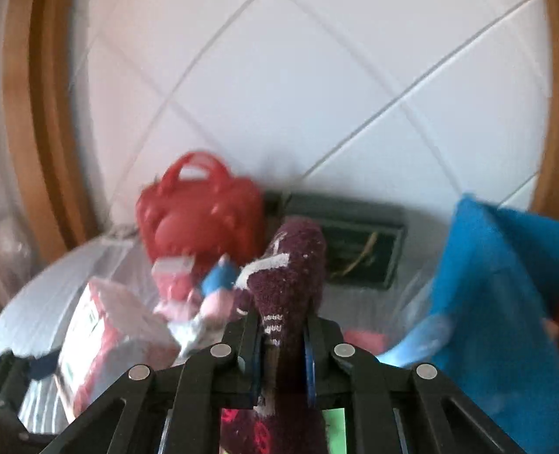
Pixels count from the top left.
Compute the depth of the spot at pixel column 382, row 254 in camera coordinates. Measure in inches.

The depth is 21.5in.

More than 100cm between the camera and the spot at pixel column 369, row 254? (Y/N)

N

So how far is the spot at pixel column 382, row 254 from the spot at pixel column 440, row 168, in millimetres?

I get 275mm.

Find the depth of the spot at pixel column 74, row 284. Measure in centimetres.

Maybe 58.9cm.

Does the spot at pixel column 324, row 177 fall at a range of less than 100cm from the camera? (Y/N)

Y

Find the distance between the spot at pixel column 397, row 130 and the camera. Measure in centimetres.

Depth: 56.3cm.

